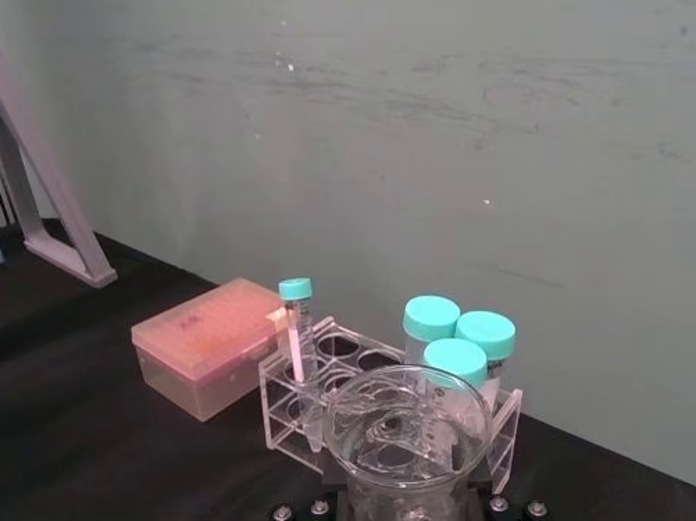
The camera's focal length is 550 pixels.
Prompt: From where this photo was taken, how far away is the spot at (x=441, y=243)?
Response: 29.3 in

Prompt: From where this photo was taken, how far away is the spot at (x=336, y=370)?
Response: 15.3 in

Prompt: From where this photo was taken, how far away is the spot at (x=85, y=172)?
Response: 51.1 in

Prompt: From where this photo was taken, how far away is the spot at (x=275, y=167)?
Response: 35.0 in

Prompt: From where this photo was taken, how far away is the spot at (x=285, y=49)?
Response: 31.0 in

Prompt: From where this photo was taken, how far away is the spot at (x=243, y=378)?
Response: 17.1 in

